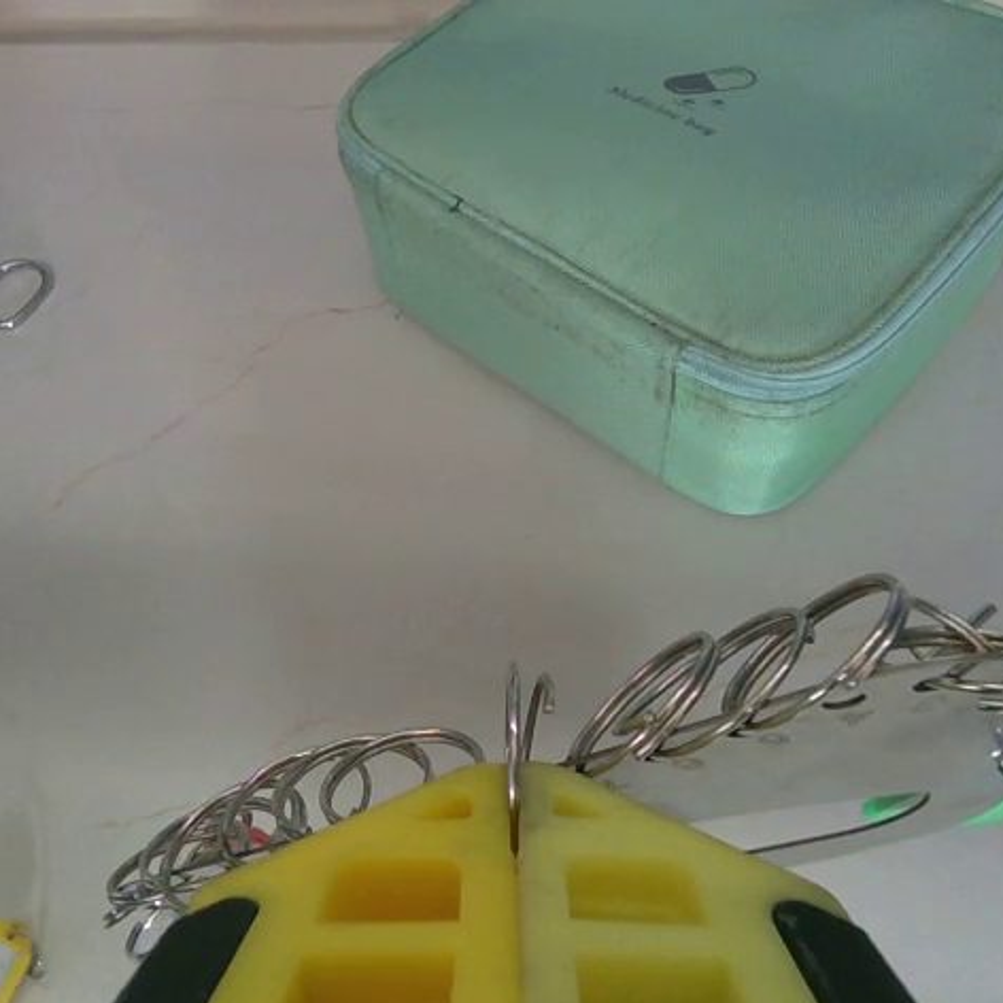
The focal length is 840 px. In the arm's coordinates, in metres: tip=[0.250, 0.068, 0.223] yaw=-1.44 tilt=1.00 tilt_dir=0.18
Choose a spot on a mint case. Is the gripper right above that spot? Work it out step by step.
Mint case: at (708, 222)
Spot straight below the gripper: (561, 932)
Offset right in the picture ≈ 0.063 m
Offset up in the picture ≈ 0.228 m
Picture right, in the arm's axes = (cos(yaw), sin(yaw)) = (cos(-1.44), sin(-1.44)) = (0.130, -0.991)
Picture up, in the arm's axes = (-sin(yaw), cos(yaw)) = (0.991, 0.130)
Move = offset right * picture right + offset up * picture up = 0.063 * (0.130, -0.991) + 0.228 * (0.991, 0.130) = (0.234, -0.033) m
New position = tip + move = (0.250, 0.068) + (0.234, -0.033) = (0.484, 0.035) m
Distance to move = sqrt(0.234^2 + (-0.033)^2) = 0.236 m
Lined up (within 0.02 m)? 0.236 >= 0.02, so no
